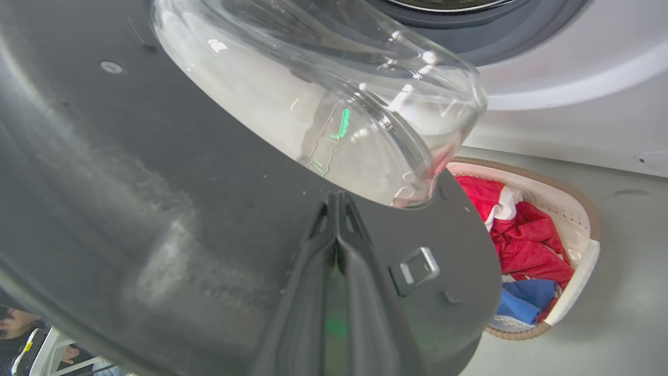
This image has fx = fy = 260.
At what distance from the camera does the spot at pixel (x=512, y=198) appear, in cm? Leave out the unit.
Answer: 44.8
In this picture, how far from the camera is the spot at pixel (x=567, y=267), in cm? Leave out the unit.
Answer: 38.6
If I'm looking through this camera, how far away is the spot at pixel (x=524, y=245), in cm? Leave out the unit.
Answer: 44.2
Is it the spot at pixel (x=518, y=134) or the spot at pixel (x=517, y=20) that's closer to the camera?
Answer: spot at pixel (x=517, y=20)
What's the camera's distance to the spot at pixel (x=547, y=254), in cm? Leave out the unit.
Answer: 41.3
In this image, is the spot at pixel (x=494, y=141) over 60 cm away from the camera?
Answer: no
Calculate the distance from the spot at pixel (x=547, y=254) to the spot at pixel (x=512, y=198). [cm] Leave out the unit.
Answer: 10.4
